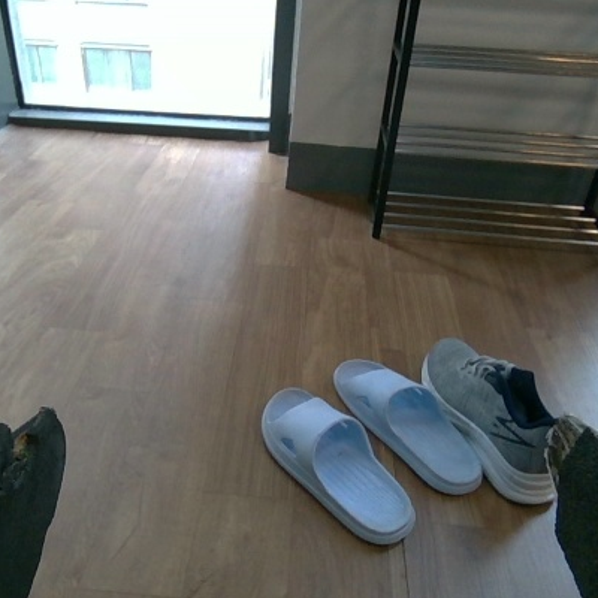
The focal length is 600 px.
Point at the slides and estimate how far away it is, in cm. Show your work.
Pixel: (337, 462)
Endpoints: (270, 399), (410, 529)
Apparent span = sqrt((410 - 270)**2 + (529 - 399)**2) = 191 px
True span ~ 22.7 cm
Distance from the camera = focal length * true span / apparent span = 600 * 22.7 / 191 = 71.3 cm
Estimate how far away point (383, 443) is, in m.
0.747
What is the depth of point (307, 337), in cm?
92.7
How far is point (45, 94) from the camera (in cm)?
204.4
